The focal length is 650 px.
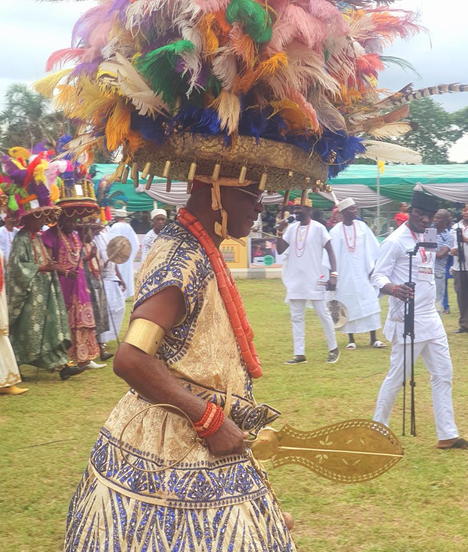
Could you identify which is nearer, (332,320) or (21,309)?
(21,309)

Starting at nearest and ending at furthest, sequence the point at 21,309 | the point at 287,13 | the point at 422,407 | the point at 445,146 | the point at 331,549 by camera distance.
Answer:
the point at 287,13 < the point at 331,549 < the point at 422,407 < the point at 21,309 < the point at 445,146

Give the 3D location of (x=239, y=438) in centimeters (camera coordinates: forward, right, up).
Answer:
(230, 2, -58)

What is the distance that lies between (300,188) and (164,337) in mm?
1047

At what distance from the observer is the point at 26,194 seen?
770 cm

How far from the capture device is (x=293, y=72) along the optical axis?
2.27 m

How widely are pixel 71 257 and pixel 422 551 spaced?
226 inches

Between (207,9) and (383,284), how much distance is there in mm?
3913

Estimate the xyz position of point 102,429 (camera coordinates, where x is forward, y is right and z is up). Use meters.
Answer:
(2.53, -0.51, -0.60)

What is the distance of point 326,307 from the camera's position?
9.18 metres

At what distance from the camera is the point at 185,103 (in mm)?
2303

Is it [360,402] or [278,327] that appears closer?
[360,402]

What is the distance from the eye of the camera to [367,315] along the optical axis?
10.2 m

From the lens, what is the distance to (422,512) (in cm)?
438

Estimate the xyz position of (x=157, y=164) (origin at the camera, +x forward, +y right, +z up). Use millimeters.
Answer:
(2582, -305, 446)

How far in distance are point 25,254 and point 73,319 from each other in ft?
3.64

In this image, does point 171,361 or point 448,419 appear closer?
point 171,361

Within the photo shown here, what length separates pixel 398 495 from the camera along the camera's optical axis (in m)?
4.66

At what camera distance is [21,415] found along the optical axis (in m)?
6.66

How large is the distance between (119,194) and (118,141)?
23.5 ft

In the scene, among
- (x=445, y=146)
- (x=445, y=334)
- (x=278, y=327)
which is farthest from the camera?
(x=445, y=146)

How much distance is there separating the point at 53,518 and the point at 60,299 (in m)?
4.30

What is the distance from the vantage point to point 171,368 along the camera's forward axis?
233 cm
